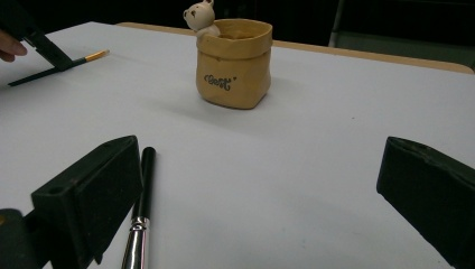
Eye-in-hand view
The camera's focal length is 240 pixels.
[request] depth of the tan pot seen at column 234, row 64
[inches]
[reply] About 9.3 in.
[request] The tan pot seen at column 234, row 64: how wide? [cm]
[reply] About 7.5 cm.
